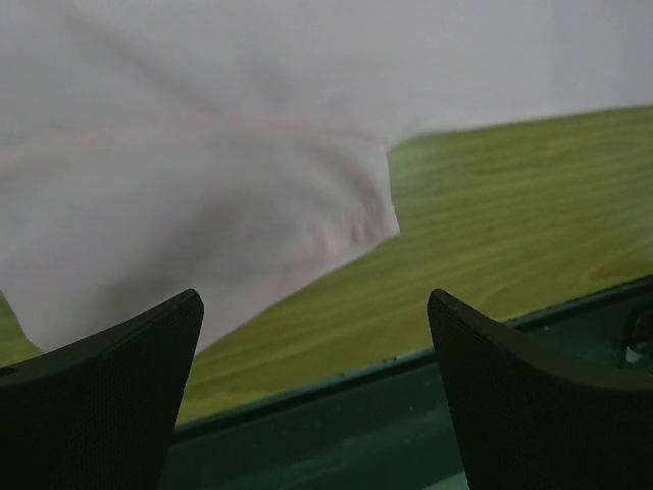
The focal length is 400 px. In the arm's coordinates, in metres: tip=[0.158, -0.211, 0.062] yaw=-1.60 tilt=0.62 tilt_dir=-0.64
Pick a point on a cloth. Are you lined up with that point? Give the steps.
Cloth: at (194, 143)
Going straight down, the gripper lands at: (276, 252)
Offset right in the image ≈ -0.033 m
Offset up in the image ≈ 0.053 m
Image right, in the arm's axes = (cos(yaw), sin(yaw)) = (cos(-1.60), sin(-1.60)) = (-0.029, -1.000)
Image up, in the arm's axes = (-sin(yaw), cos(yaw)) = (1.000, -0.029)
Move = offset right × image right + offset up × image up = -0.033 × (-0.029, -1.000) + 0.053 × (1.000, -0.029) = (0.054, 0.031) m
New position = tip + move = (0.158, -0.211) + (0.054, 0.031) = (0.212, -0.180) m
Length of the move = √(0.054² + 0.031²) = 0.062 m
Lined up (within 0.02 m)? 0.062 ≥ 0.02, so no
